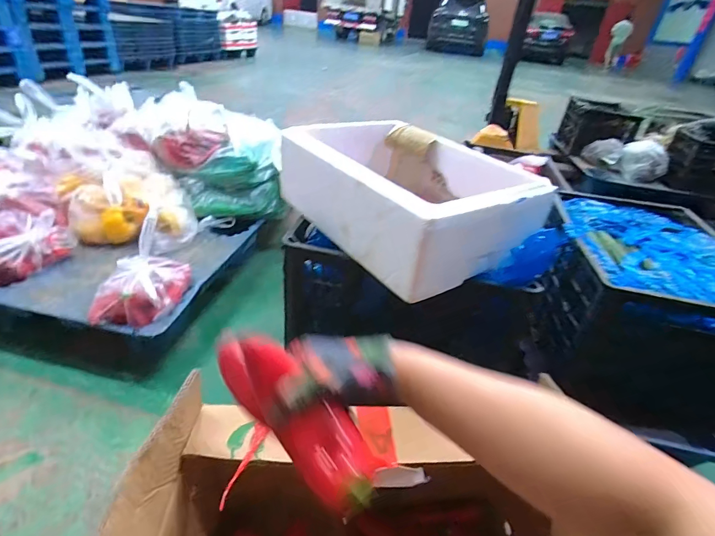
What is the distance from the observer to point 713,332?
27.93 inches

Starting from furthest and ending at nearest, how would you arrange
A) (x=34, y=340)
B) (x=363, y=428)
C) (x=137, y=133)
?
1. (x=137, y=133)
2. (x=34, y=340)
3. (x=363, y=428)

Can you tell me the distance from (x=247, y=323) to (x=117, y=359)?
13.24 inches

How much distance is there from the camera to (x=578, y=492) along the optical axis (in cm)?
25.0

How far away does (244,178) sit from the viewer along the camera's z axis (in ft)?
4.18

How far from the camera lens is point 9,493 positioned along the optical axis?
720mm

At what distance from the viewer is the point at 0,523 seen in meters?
0.68

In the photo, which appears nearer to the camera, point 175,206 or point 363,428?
point 363,428

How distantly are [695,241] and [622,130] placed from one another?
70.91 inches

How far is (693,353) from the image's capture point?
74.9cm

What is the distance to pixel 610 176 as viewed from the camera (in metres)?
2.33

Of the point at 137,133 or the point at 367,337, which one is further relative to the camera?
the point at 137,133

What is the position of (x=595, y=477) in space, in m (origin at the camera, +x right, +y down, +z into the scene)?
(0.148, 0.131, 0.243)

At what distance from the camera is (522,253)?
0.62 meters

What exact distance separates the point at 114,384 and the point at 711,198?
283.5 centimetres

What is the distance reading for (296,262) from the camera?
77.9 centimetres

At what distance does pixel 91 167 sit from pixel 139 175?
0.400 feet

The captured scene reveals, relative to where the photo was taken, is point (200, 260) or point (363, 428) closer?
point (363, 428)

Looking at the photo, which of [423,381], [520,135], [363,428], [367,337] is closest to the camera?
[423,381]

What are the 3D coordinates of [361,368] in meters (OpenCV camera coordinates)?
(0.003, 0.085, 0.332)

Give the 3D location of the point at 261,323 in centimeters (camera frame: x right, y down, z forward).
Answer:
(-27.3, 15.8, 111.6)

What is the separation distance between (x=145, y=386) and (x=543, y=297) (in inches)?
38.47

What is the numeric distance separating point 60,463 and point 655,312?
1.18 m
